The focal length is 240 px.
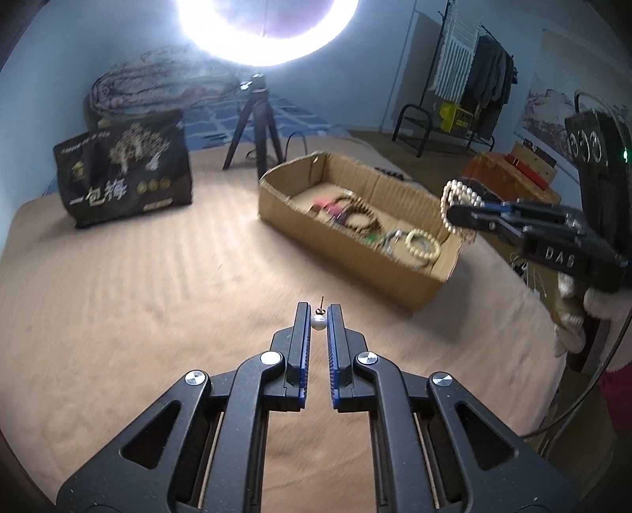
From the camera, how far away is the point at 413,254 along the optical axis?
32.3 cm

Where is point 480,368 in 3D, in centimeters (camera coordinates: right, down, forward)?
(19.6, 14.2, 21.6)

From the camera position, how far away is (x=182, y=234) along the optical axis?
29.0 cm

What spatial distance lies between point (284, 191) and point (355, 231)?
0.123 meters

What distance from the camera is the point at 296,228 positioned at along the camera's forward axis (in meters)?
0.294

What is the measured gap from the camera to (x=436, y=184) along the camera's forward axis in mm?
1406

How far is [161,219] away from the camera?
304 millimetres

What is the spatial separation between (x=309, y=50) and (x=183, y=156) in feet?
0.808

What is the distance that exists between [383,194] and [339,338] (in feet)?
1.098

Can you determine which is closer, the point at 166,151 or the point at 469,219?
the point at 469,219

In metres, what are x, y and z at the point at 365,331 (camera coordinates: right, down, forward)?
(0.050, 0.085, 0.238)

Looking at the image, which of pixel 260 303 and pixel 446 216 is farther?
pixel 260 303

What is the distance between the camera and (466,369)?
0.215m

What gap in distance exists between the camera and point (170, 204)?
321 mm

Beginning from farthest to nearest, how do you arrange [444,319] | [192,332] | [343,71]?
[343,71], [444,319], [192,332]

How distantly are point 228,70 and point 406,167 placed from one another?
122.3cm

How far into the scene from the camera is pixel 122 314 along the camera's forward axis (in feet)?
0.630
